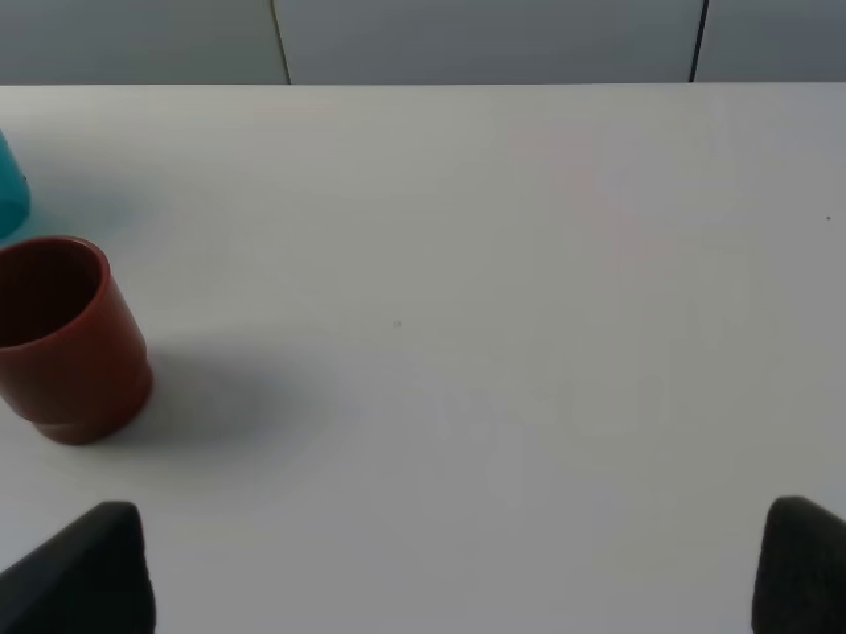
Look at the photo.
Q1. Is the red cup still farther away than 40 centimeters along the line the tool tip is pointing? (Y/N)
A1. N.

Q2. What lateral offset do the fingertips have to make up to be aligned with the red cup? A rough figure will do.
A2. Left by 15 centimeters.

